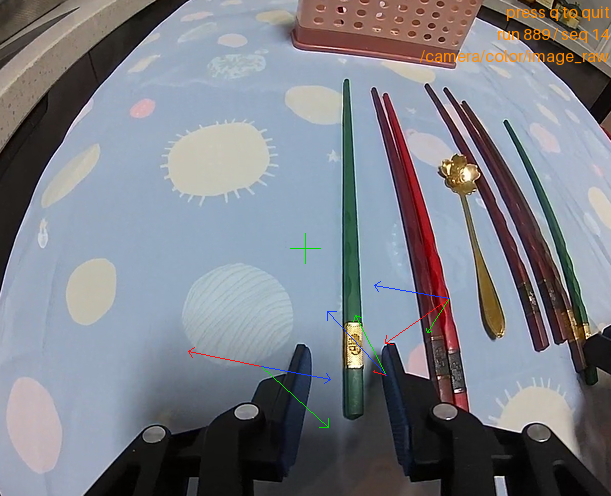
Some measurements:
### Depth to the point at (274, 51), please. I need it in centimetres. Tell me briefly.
Somewhere near 25.6 centimetres.

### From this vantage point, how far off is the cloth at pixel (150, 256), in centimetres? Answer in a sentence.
It's roughly 14.2 centimetres from the lens.

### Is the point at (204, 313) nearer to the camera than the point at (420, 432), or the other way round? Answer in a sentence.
It's the point at (420, 432).

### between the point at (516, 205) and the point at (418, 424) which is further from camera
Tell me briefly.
The point at (516, 205).

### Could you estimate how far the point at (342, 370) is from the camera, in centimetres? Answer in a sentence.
It's about 12.2 centimetres away.

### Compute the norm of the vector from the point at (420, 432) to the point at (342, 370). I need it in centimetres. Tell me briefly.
~5.8 centimetres

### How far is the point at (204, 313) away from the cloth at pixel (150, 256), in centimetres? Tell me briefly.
Around 4.2 centimetres, point to point.

